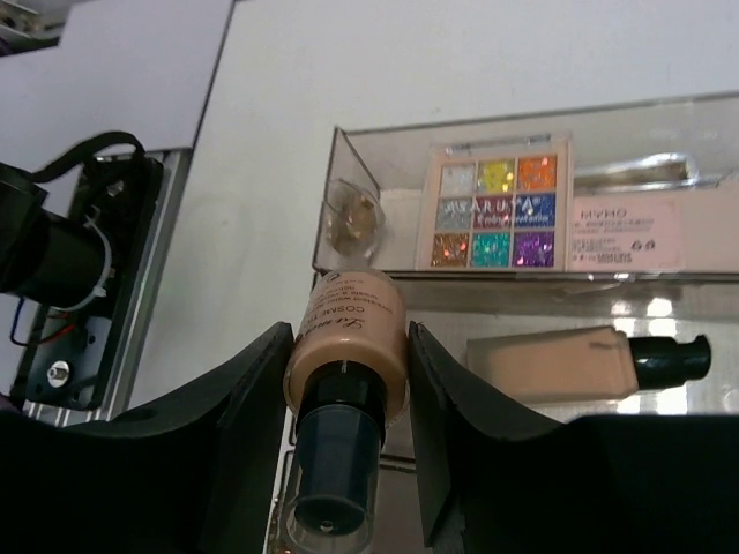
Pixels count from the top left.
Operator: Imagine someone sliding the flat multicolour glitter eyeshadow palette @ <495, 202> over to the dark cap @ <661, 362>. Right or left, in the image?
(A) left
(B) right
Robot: B
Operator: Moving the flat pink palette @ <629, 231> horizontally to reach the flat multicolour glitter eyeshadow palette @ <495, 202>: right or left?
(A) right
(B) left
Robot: B
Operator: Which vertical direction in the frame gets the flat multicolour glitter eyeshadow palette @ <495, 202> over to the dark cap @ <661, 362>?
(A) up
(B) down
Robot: B
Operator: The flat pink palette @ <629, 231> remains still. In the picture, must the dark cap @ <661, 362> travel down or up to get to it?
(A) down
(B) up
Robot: B
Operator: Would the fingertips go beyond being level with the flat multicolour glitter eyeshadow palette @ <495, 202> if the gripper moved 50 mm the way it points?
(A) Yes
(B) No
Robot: B
